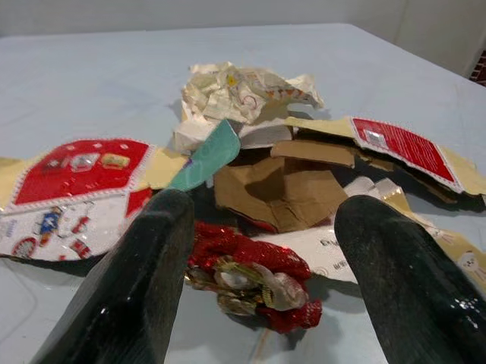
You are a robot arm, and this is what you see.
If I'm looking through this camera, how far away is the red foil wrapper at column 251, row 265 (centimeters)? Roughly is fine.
13cm.
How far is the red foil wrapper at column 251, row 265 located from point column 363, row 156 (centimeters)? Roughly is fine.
13cm.
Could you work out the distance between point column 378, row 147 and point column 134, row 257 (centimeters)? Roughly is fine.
20cm.
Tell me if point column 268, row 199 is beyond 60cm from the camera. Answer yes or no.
No.
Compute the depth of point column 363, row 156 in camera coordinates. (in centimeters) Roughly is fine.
22cm.
